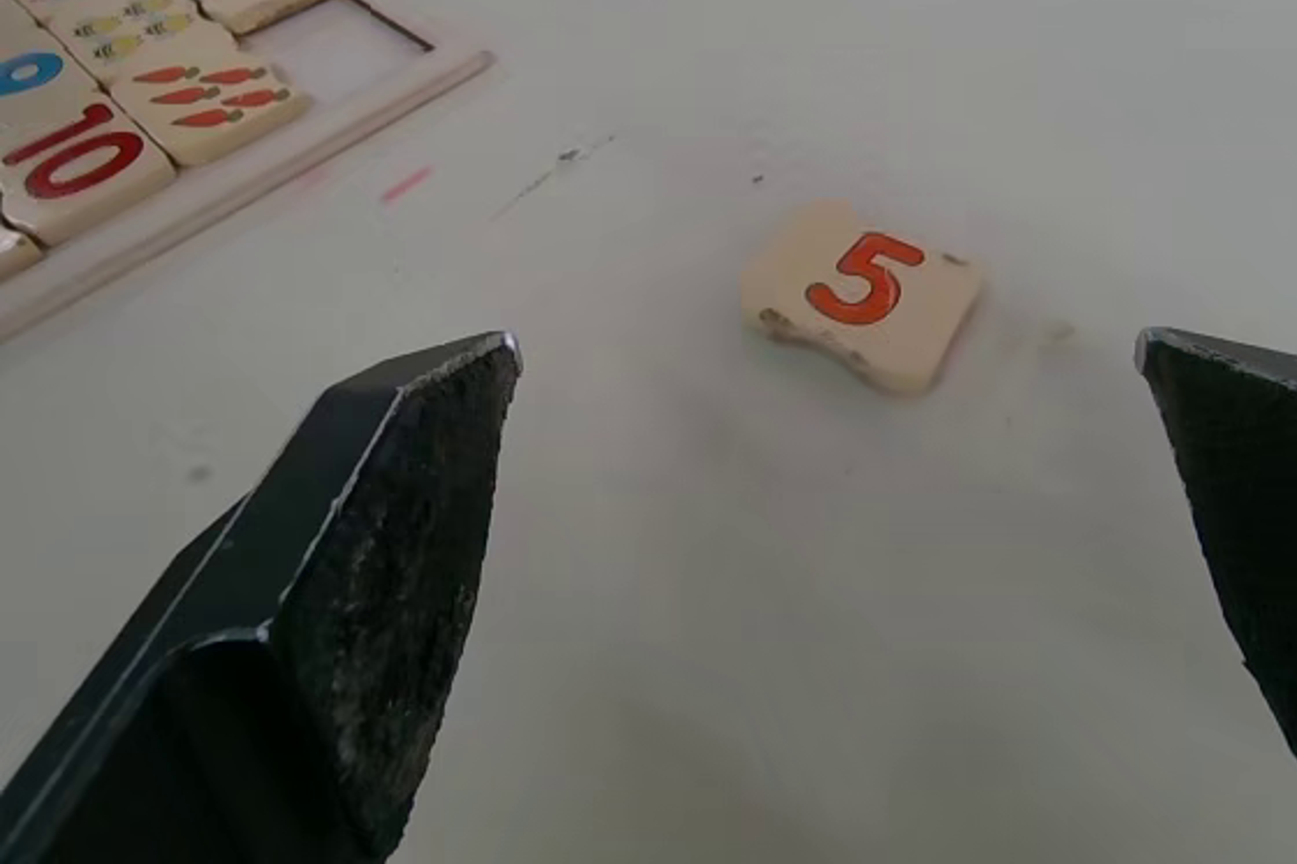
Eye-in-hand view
In reality, the tile at (851, 290) is 3.5 cm wide.
In camera coordinates, the tile at (851, 290) has a depth of 14.9 cm.
